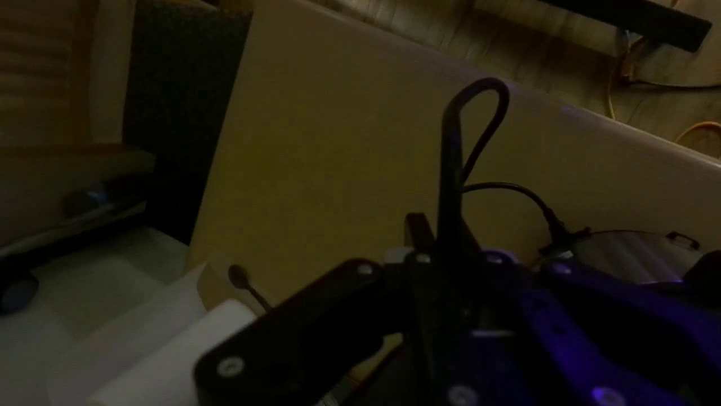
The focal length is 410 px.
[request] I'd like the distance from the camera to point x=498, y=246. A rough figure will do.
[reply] Around 59 cm.
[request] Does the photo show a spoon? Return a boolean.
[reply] true
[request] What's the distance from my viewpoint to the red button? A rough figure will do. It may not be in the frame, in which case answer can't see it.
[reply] can't see it
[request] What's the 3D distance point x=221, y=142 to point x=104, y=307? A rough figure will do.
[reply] Close to 77 cm.
